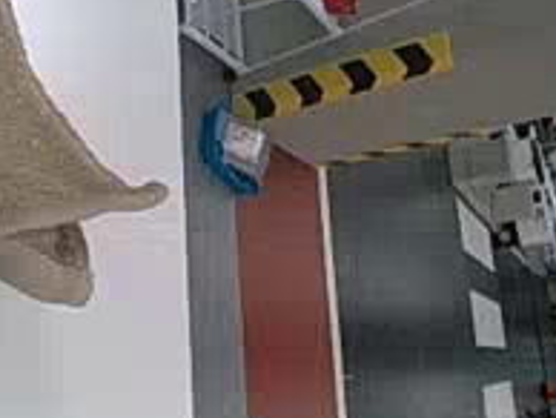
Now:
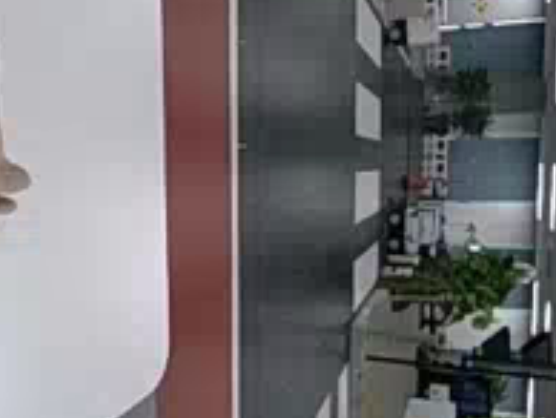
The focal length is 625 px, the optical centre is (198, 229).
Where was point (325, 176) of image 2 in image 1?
[446, 395]
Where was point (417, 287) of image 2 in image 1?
out of view
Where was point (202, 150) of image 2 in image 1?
[302, 386]
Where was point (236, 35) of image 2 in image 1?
[332, 263]
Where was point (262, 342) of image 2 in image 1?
out of view
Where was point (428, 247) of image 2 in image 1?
out of view
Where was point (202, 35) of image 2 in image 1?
[295, 268]
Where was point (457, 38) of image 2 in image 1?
out of view
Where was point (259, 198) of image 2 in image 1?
out of view
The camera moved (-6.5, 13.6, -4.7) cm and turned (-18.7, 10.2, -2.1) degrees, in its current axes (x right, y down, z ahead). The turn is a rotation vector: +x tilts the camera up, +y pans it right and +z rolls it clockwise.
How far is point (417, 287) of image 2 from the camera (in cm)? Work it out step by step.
Match in image 1: out of view, so can't triangulate
Depth ≈ 852.8 cm
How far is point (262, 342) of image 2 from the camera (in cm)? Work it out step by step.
Match in image 1: out of view, so can't triangulate
Depth ≈ 367.0 cm
